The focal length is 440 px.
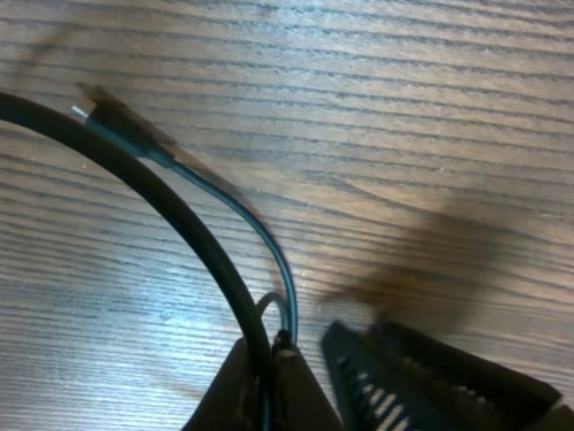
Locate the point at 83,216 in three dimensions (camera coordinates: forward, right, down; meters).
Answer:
(0.179, -0.085, 0.001)

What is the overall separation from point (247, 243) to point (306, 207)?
0.031 m

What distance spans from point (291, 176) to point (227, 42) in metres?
0.060

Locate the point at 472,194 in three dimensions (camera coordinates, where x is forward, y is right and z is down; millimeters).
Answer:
(207, 87, -10)

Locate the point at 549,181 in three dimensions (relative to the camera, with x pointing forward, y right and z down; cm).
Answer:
(21.2, 12.6, -1.6)

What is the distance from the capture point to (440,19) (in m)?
0.173

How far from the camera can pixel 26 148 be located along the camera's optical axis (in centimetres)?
16.4

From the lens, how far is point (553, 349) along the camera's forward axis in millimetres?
258

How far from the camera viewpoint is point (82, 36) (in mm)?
152

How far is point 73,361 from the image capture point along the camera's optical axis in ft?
0.673

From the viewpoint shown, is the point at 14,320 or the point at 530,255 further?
the point at 530,255

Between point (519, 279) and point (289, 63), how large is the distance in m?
0.166

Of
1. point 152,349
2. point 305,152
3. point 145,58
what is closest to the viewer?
point 145,58

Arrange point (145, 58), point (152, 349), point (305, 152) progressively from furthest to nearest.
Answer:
point (152, 349) → point (305, 152) → point (145, 58)

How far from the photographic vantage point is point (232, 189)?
0.185 meters

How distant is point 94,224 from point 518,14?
0.195m

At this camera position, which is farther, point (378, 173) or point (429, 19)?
point (378, 173)

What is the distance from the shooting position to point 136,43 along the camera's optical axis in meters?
0.157

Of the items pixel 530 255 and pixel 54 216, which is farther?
pixel 530 255

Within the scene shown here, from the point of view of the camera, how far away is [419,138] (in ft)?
0.627

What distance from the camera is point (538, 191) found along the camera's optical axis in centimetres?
21.3

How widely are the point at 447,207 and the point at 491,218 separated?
25 mm

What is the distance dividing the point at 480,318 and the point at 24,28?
0.814ft
